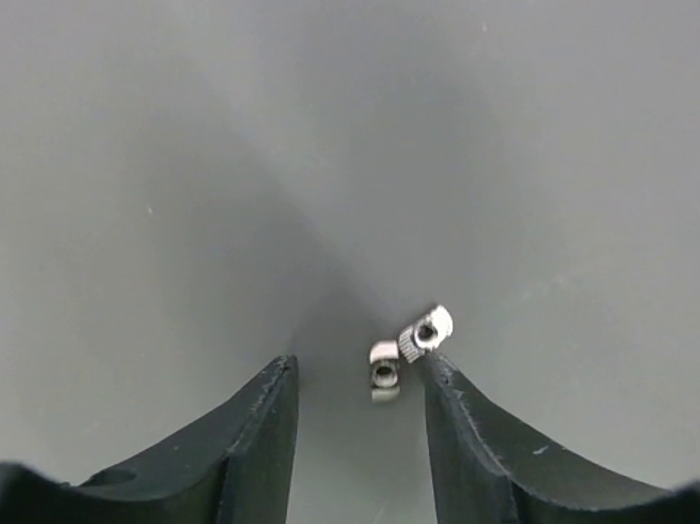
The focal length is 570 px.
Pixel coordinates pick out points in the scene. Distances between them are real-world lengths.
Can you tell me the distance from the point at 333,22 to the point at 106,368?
10.7cm

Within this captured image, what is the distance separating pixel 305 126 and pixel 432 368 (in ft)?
0.224

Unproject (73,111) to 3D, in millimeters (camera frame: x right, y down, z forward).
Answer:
(-71, -38, 149)

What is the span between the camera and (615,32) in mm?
145

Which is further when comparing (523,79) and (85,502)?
(523,79)

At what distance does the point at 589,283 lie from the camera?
5.78 inches

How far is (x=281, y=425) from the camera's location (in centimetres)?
11.4

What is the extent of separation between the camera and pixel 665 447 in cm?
14.8

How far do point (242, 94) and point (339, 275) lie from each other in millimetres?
52

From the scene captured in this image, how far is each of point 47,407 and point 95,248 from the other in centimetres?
4.5

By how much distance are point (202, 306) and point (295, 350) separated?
1.05 inches

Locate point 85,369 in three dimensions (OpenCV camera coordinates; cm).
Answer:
(-7.0, 2.9, 15.1)

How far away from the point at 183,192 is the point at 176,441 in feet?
0.253

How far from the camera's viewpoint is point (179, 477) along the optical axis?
0.233ft

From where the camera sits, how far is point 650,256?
0.146 metres

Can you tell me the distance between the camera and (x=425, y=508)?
150mm

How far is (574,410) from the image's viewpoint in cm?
14.8

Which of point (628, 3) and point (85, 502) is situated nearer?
point (85, 502)

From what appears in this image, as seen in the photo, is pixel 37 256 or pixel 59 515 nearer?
pixel 59 515

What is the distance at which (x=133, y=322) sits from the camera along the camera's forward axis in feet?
0.492

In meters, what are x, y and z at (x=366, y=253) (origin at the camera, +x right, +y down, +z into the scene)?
(0.004, -0.002, 0.148)
